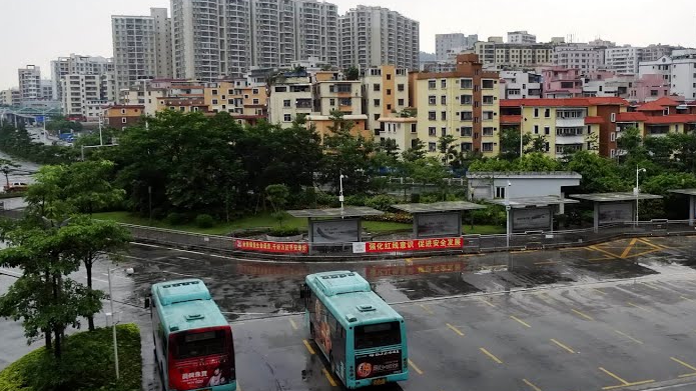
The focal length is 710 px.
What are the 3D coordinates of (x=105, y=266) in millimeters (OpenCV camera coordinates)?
(-12489, 3669, 38306)

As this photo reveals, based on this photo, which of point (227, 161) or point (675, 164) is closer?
point (227, 161)

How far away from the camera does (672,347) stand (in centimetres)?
2246

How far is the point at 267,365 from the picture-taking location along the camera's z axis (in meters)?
22.5

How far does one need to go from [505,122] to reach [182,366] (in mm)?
63226

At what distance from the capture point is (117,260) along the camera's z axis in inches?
864

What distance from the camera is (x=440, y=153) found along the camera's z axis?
73593 mm

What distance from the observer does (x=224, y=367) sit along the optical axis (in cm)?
1921

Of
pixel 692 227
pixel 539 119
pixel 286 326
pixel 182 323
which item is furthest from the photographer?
pixel 539 119

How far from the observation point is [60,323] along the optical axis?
60.9ft

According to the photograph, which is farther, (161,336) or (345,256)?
(345,256)

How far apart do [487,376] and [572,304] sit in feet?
29.5

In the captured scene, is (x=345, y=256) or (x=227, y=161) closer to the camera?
(x=345, y=256)

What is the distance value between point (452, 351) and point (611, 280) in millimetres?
12580

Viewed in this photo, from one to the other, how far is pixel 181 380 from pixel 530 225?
2839 cm

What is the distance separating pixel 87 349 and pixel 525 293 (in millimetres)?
17622

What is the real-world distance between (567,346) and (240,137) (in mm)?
35404

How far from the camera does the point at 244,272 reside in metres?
36.0

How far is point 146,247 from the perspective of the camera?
141 feet

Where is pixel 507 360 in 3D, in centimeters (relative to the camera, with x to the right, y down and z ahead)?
(495, 514, 2190)

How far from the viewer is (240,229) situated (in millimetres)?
48036

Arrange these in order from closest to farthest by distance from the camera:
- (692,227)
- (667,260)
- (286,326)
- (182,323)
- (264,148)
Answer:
(182,323) < (286,326) < (667,260) < (692,227) < (264,148)

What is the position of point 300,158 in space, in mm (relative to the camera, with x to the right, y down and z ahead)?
(-3564, -2857, 55157)
